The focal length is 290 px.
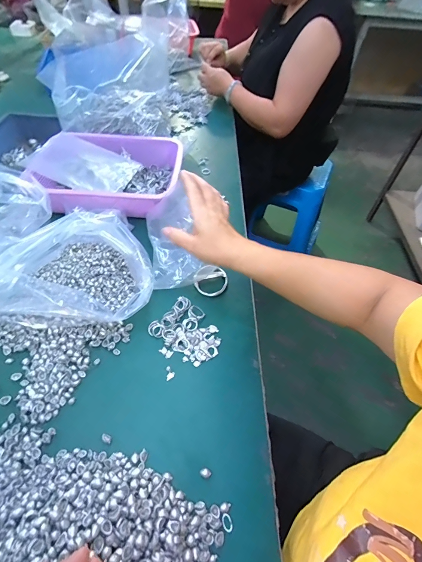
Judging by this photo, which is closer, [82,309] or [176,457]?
[176,457]

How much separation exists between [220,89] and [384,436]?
4.051 ft

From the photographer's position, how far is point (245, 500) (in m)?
0.338

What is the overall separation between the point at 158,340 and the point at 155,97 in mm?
615

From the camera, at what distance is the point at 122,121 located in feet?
2.207

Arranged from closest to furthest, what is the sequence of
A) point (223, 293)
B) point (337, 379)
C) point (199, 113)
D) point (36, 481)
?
1. point (36, 481)
2. point (223, 293)
3. point (199, 113)
4. point (337, 379)

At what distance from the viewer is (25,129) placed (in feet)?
2.499

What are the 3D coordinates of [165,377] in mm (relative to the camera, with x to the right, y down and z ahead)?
(-64, 138, 419)

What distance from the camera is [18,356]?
1.413 ft

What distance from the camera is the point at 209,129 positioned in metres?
0.859

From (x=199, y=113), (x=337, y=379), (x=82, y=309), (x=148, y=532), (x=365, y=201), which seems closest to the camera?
(x=148, y=532)

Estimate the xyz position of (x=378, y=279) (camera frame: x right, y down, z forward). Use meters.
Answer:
(0.194, -0.002, 0.339)

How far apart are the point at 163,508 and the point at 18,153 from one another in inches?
31.64

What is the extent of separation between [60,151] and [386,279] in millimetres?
676

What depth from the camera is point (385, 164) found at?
1.685 meters

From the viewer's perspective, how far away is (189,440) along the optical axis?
0.372 m

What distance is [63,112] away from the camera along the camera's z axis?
68.2 cm

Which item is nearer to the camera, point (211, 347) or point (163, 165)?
point (211, 347)

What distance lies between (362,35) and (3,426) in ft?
7.446

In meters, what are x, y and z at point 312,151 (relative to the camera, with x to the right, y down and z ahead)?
(0.349, -0.447, 1.011)

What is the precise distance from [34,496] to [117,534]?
10.2cm

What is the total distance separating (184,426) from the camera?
1.253 feet

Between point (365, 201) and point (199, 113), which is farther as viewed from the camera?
point (365, 201)
